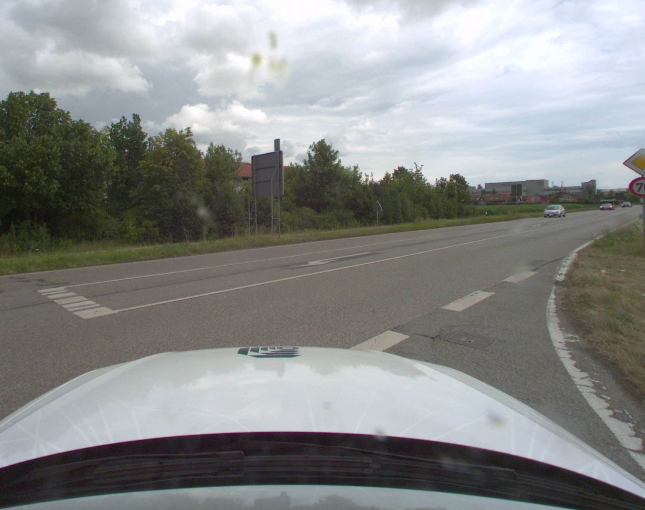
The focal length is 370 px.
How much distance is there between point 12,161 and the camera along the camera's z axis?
1482 cm

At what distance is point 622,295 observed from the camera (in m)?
7.00

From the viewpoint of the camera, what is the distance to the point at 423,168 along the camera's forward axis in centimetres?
4817

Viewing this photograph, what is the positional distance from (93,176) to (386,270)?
1658cm

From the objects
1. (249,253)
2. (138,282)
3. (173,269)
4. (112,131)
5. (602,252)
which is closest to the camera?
(138,282)

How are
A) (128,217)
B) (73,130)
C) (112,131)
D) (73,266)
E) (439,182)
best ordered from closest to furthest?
(73,266) < (73,130) < (128,217) < (112,131) < (439,182)

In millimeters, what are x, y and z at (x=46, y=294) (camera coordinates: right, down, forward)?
(-5754, 855, 7150)

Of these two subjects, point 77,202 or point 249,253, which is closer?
point 249,253

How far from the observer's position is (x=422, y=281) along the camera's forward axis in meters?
8.25

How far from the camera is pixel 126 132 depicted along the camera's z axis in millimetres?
27309

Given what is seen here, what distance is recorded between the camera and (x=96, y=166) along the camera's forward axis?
18041 mm

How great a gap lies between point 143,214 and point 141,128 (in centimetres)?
800

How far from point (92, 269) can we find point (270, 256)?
596cm

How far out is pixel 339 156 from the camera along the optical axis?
117 feet

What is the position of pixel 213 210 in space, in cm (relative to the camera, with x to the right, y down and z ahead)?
(-747, -294, 2450)

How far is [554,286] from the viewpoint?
778cm

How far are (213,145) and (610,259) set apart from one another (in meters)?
29.7

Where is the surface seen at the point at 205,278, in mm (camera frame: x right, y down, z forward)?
(-2944, 586, 9069)

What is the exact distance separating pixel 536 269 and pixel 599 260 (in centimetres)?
228

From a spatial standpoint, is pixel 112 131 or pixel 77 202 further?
pixel 112 131

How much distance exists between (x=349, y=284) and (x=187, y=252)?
893cm

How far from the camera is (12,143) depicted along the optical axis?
14.7 metres

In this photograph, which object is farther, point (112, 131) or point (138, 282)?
point (112, 131)
